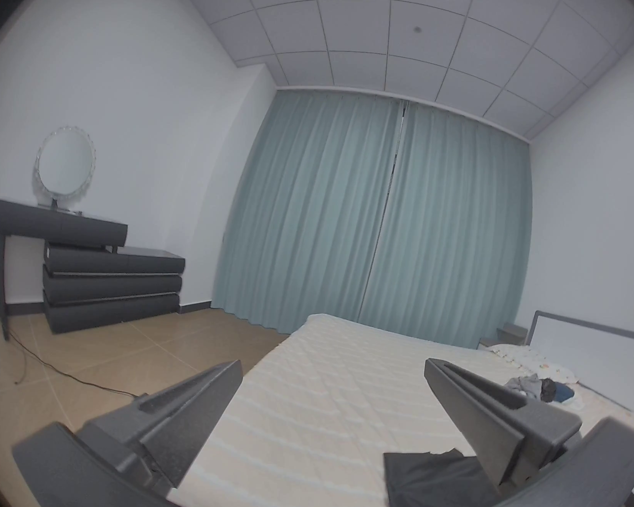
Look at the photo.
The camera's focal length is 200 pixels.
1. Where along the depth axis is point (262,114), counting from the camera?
Point (262,114) has a depth from the camera of 219.1 cm.
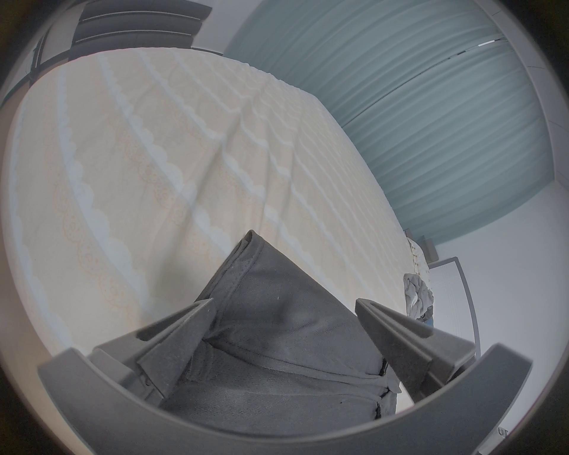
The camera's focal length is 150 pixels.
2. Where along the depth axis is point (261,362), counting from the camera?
Point (261,362) has a depth from the camera of 10.3 cm.
